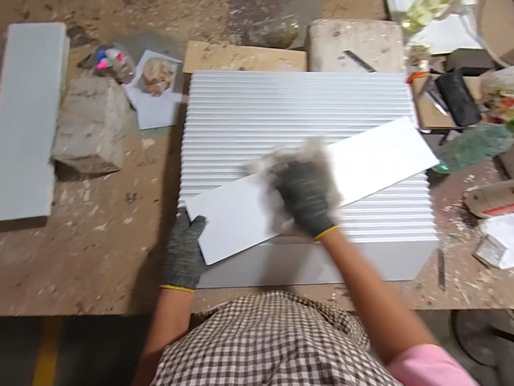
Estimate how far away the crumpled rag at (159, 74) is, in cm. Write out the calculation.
Edge pixels: (157, 57), (157, 96)
True size ≈ 11.2 cm
Size in the image = 96 - 57 = 39 px
Focal length ≈ 220 px
Distance from the camera = focal length · true size / size in the image = 220 · 11.2 / 39 = 63.2 cm
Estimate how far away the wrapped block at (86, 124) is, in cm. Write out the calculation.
Edge pixels: (90, 75), (90, 173)
True size ≈ 25.5 cm
Size in the image = 173 - 75 = 98 px
Distance from the camera = focal length · true size / size in the image = 220 · 25.5 / 98 = 57.2 cm
